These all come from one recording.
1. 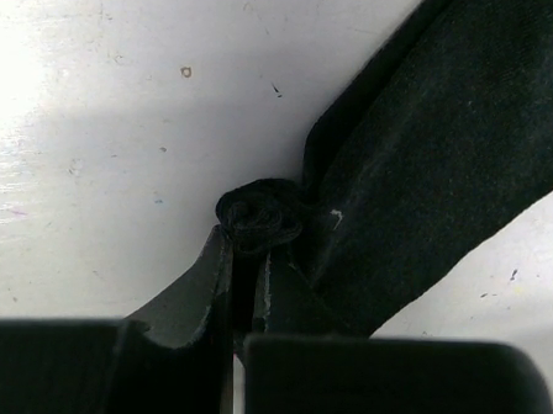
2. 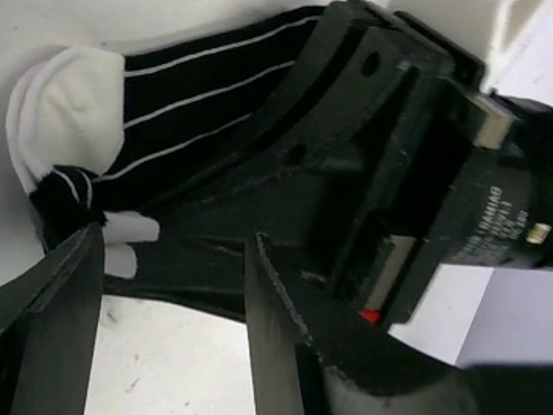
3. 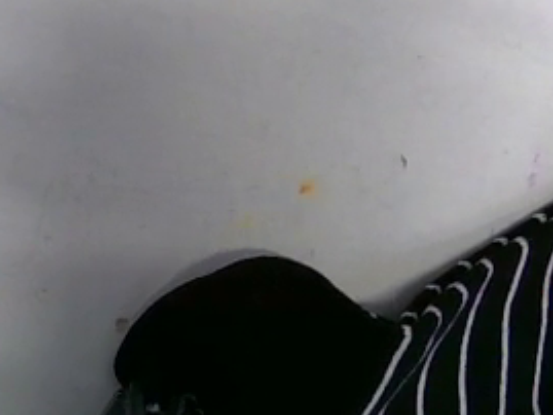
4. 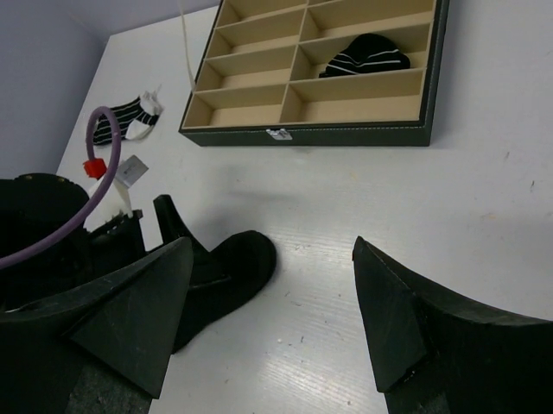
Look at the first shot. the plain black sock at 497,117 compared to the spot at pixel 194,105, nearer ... the spot at pixel 194,105
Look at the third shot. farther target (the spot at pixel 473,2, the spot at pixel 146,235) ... the spot at pixel 473,2
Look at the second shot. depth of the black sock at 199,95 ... 0.213 m
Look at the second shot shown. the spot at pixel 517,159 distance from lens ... 0.201 m
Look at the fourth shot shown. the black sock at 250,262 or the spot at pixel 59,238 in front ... the spot at pixel 59,238
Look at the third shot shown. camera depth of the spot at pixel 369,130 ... 0.160 m
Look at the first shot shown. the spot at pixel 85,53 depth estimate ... 0.114 m
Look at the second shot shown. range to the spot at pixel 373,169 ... 0.180 m
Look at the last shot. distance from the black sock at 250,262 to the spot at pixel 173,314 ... 0.281 m
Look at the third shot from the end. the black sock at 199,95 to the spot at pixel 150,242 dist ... 0.058 m
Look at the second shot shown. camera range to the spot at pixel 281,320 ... 0.093 m
